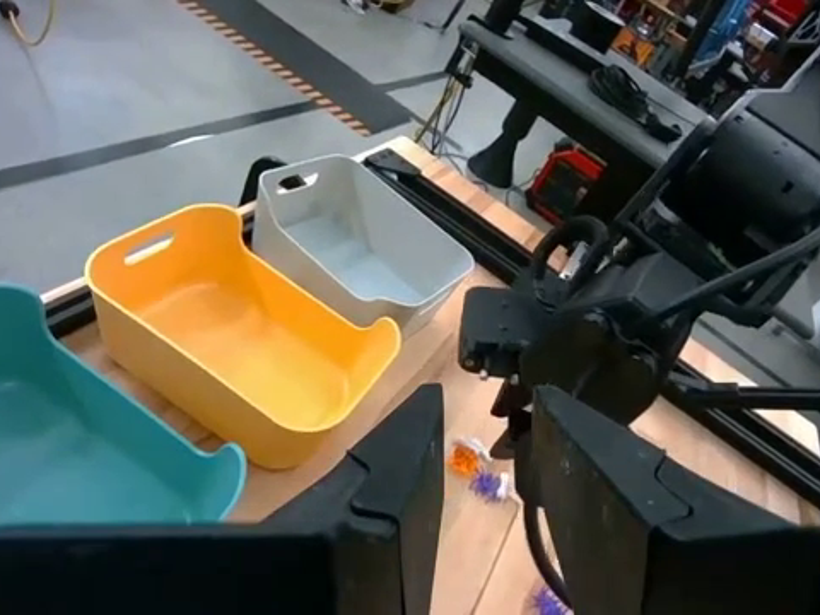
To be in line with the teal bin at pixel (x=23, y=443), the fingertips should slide 0.269m to the left.
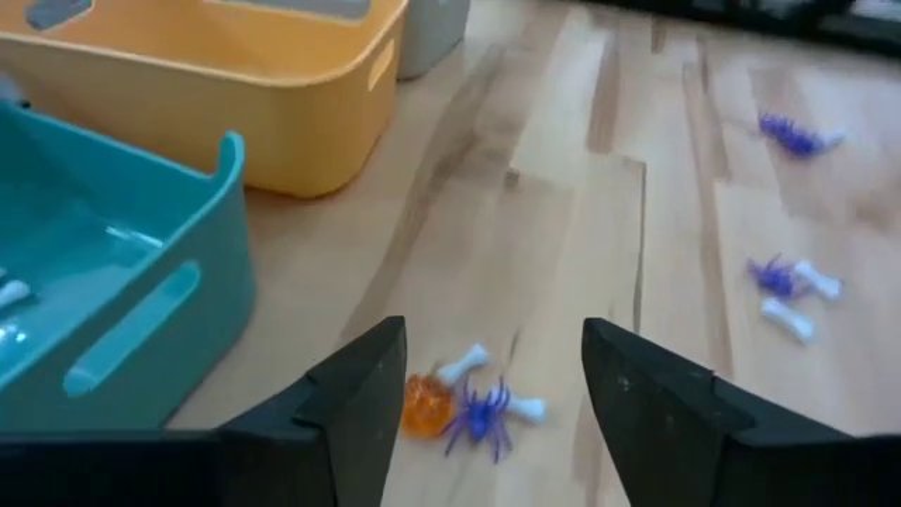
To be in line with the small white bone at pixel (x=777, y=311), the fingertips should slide 0.153m to the right.
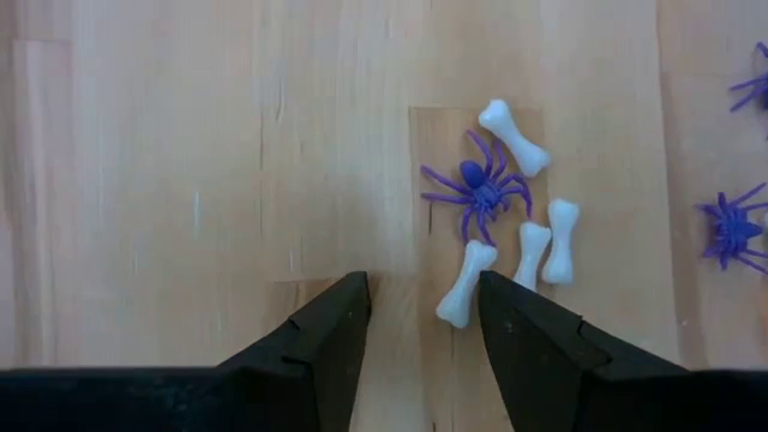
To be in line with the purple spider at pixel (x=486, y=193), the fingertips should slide 0.019m to the right.
